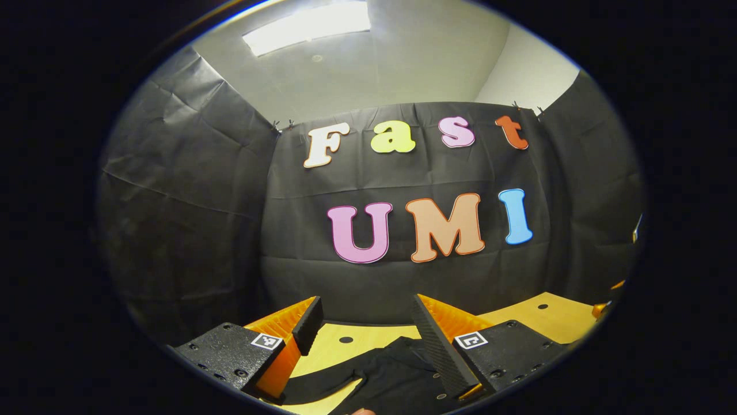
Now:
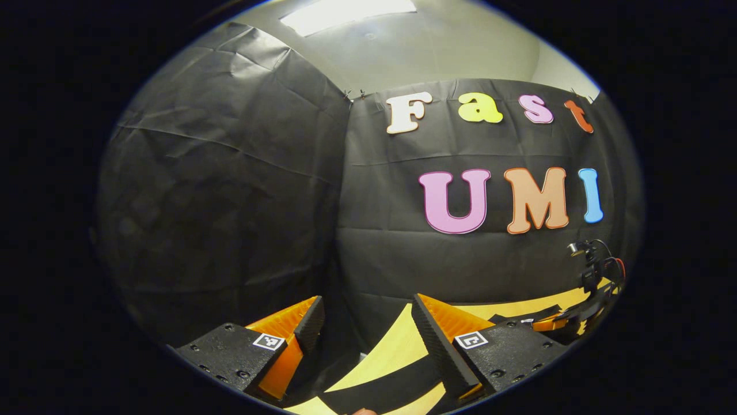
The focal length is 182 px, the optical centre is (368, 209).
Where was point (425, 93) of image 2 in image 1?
[345, 123]
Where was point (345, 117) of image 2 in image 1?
[270, 150]
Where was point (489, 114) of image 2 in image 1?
[401, 143]
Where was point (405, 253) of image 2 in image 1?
[315, 281]
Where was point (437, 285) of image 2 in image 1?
[348, 310]
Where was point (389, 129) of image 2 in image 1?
[306, 163]
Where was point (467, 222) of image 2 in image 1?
[371, 252]
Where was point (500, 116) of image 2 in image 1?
[412, 145]
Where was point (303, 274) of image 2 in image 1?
[228, 298]
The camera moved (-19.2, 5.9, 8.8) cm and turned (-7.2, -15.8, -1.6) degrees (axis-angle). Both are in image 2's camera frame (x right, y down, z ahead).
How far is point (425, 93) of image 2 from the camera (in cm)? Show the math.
Match in image 1: (345, 123)
Lens distortion: too large to triangulate
Depth by eye ≈ 83.1 cm
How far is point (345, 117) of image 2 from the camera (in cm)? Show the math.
Match in image 1: (270, 150)
Lens distortion: too large to triangulate
Depth by eye ≈ 100.5 cm
